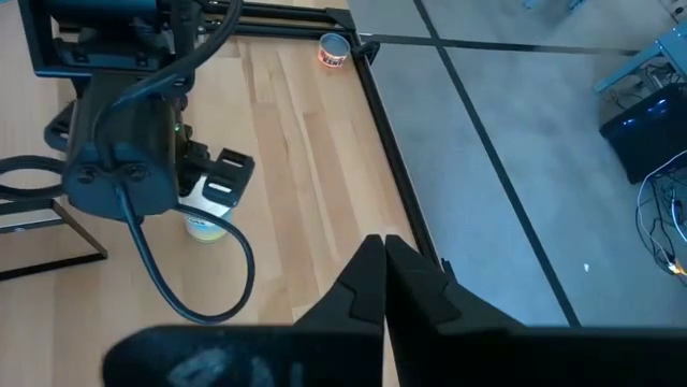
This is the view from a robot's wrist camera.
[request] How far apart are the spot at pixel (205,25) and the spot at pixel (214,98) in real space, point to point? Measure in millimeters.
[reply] 157 millimeters
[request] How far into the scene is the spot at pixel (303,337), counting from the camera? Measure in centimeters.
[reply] 3.4 centimeters
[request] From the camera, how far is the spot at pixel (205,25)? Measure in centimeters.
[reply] 65.6 centimeters
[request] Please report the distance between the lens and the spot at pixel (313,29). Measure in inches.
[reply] 29.6 inches
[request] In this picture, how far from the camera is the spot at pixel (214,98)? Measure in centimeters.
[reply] 61.8 centimeters
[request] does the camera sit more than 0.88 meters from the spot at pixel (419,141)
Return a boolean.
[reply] true
